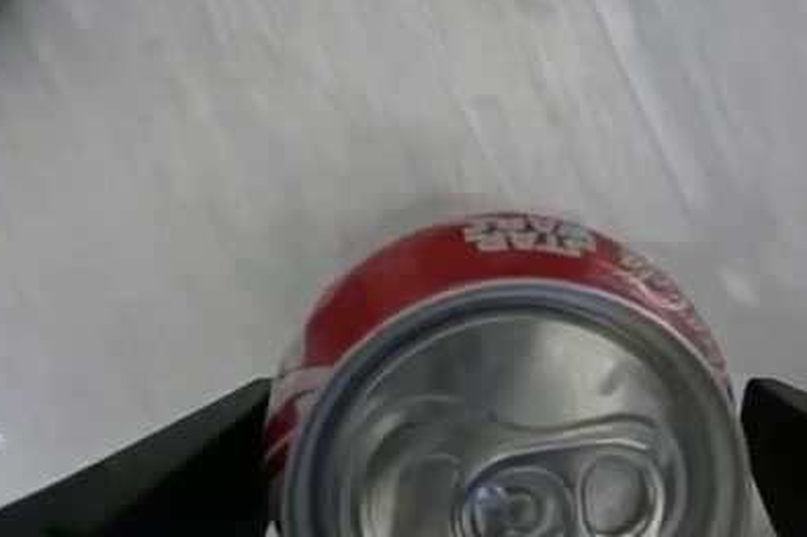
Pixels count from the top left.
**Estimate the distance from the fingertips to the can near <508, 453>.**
Approximately 3.2cm.

